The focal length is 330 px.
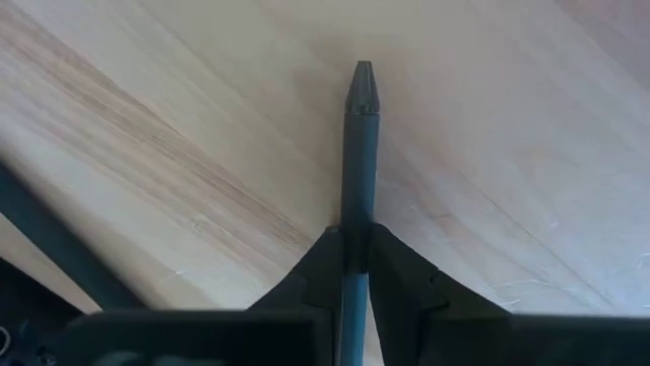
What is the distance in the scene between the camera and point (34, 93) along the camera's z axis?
0.279 feet

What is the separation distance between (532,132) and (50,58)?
124 millimetres

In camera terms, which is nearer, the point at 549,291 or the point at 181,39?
the point at 181,39

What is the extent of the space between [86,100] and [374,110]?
0.245 feet

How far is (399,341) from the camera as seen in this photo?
63 millimetres

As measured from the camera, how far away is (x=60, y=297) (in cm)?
10.8

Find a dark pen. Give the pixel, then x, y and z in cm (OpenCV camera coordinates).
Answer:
(358, 153), at (0.9, -0.8, 8.3)

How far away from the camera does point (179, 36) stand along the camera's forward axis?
78 millimetres

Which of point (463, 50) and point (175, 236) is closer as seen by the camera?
point (463, 50)

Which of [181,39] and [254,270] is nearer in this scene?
[181,39]

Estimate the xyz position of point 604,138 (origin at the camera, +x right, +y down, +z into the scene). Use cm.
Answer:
(7.2, -1.2, 8.3)

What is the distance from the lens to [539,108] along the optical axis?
0.081 meters

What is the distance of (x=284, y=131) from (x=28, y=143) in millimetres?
72

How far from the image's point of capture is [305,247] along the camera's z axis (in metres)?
0.095

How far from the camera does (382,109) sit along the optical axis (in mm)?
82

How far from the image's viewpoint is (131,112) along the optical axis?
8.5 centimetres

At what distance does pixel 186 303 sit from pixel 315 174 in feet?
0.204

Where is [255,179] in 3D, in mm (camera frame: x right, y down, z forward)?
(-18, -1, 89)
